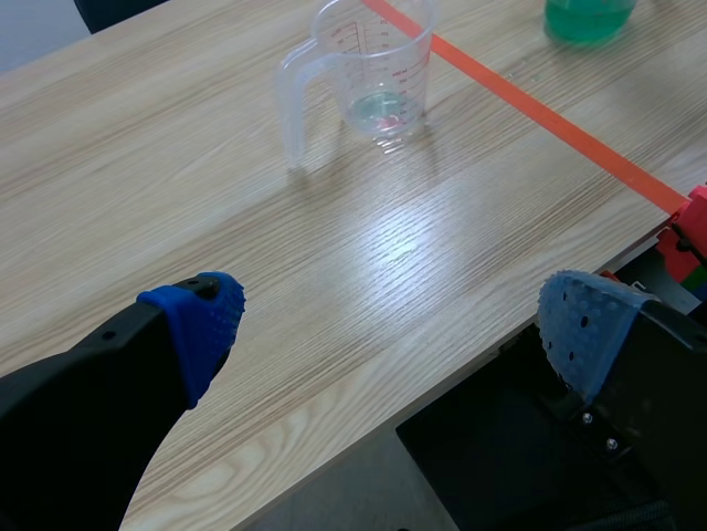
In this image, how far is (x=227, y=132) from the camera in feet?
1.335

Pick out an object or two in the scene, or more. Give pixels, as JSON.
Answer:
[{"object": "clear cup", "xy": [377, 66]}]

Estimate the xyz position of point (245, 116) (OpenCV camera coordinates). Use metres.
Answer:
(-0.106, -0.151, 0.415)

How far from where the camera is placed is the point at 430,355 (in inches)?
10.67

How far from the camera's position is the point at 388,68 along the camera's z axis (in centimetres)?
30.6

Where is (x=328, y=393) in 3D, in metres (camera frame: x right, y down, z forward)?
(-0.017, 0.073, 0.267)

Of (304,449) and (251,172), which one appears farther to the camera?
(251,172)

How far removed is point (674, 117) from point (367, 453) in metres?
0.807

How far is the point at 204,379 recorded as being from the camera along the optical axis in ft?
0.329

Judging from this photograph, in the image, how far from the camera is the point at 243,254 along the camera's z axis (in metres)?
0.331

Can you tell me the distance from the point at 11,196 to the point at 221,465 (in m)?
0.341

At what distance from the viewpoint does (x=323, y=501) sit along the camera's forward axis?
892mm

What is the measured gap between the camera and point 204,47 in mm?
491

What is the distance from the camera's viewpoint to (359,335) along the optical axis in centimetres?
28.4

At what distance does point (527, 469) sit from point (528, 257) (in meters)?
0.257

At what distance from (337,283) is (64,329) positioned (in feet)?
0.677

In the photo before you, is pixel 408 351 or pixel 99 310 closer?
pixel 408 351

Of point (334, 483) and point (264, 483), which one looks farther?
point (334, 483)
